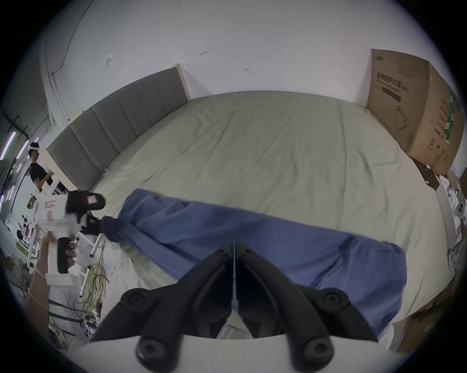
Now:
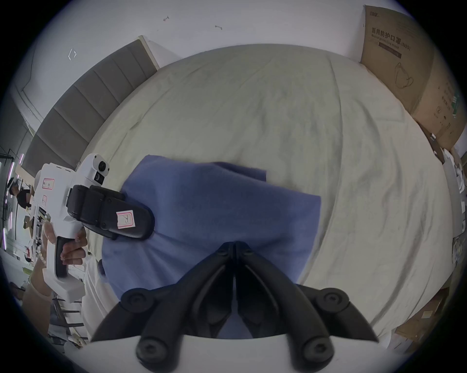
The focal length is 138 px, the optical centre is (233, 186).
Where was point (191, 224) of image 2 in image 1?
[252, 234]
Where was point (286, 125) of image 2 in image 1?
[309, 174]
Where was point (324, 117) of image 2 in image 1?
[334, 168]
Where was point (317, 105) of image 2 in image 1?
[329, 158]
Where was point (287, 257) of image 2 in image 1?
[312, 254]
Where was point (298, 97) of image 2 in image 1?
[317, 152]
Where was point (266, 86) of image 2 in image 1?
[294, 140]
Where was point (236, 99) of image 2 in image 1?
[273, 150]
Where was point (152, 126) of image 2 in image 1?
[203, 158]
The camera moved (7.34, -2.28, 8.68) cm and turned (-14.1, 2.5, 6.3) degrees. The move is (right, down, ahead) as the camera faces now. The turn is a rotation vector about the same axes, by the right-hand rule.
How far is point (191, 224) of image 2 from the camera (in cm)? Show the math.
In image 1: (252, 234)
Lens distortion: small
Corrected for the turn = (252, 234) rotated by (14.1, -2.5, -6.3) degrees = (248, 196)
Parallax in x = 248 - 191 = 57 px
Pixels from centre = 248 - 233 = 15 px
Depth = (focal length * move right - pixels from centre * move ahead) / parallax = (138 * 7.34 - 15 * 8.68) / 57 = (1012.92 - 130.2) / 57 = 882.72 / 57 = 15.5 cm
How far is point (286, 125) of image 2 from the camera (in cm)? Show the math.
In image 1: (309, 174)
Lens distortion: too large to triangulate
Depth by eye: about 19.0 cm
